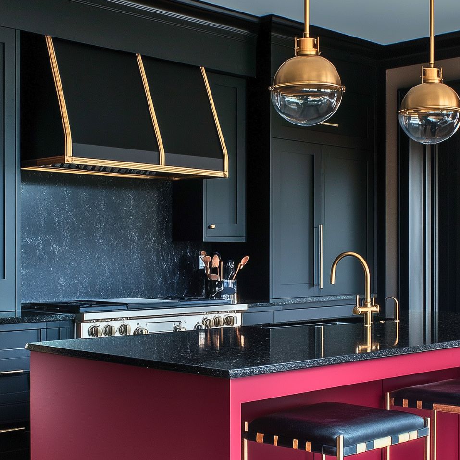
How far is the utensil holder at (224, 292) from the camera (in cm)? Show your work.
Edges: (209, 290), (237, 290)
Real span ≈ 18.4 cm
Apparent span = 237 - 209 = 28 px
Focal length ≈ 820 px
Depth = focal length * real span / apparent span = 820 * 18.4 / 28 = 538.9 cm
